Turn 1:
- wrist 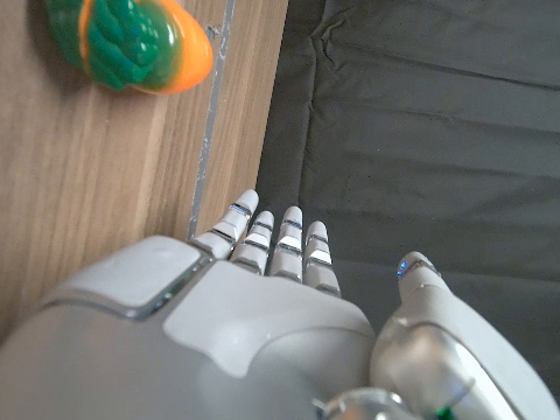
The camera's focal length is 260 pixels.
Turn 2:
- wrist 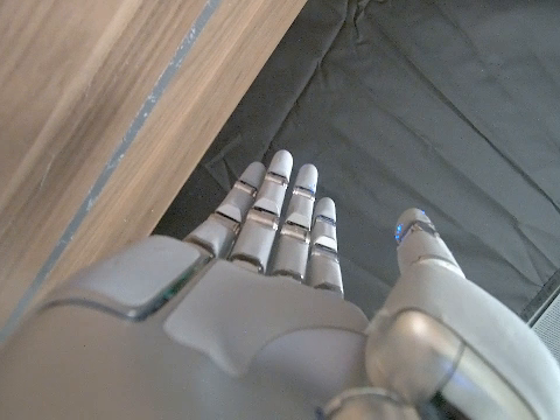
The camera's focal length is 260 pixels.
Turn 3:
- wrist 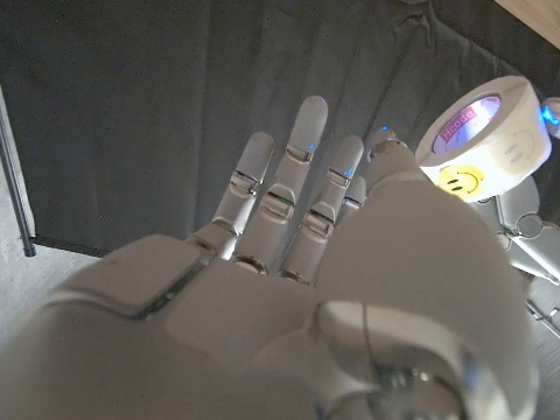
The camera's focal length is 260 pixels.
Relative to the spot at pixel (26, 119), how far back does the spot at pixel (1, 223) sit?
Seen from the camera, the spot at pixel (1, 223) lies further off than the spot at pixel (26, 119) by about 0.160m.
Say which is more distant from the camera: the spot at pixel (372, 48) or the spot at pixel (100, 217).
Measured from the camera, the farther of the spot at pixel (372, 48) and the spot at pixel (100, 217) is the spot at pixel (100, 217).
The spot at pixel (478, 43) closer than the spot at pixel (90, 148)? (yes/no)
yes
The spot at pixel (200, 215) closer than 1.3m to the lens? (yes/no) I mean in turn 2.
yes
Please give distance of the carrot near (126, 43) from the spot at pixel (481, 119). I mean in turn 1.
In the real scene, the carrot near (126, 43) and the spot at pixel (481, 119) are separated by 0.619m, point to point.
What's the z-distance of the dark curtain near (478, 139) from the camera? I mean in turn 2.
The distance between the lens and the dark curtain near (478, 139) is 0.532m.
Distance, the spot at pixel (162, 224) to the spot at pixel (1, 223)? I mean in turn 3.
As the crow flies, the spot at pixel (162, 224) to the spot at pixel (1, 223) is 0.428m.
